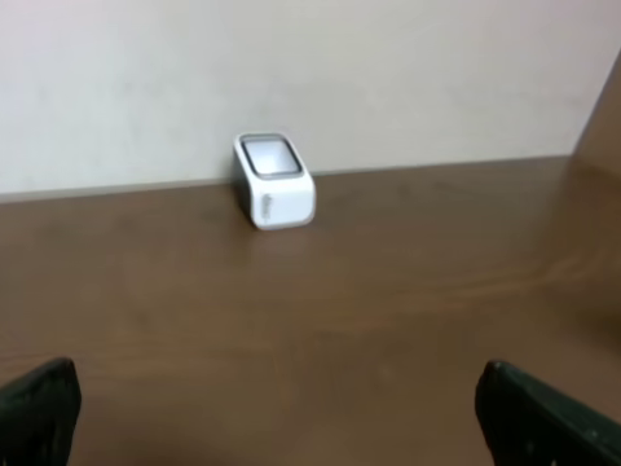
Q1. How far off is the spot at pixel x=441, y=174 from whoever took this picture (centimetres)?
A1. 80.7 centimetres

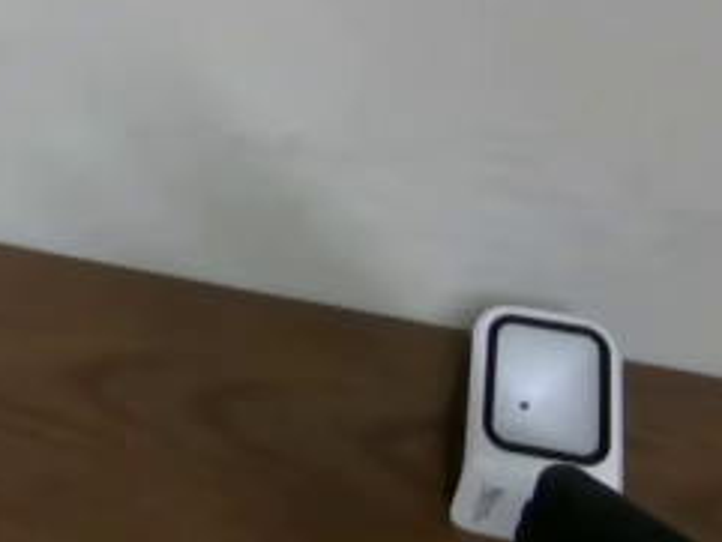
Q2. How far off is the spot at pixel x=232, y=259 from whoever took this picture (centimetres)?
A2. 71.5 centimetres

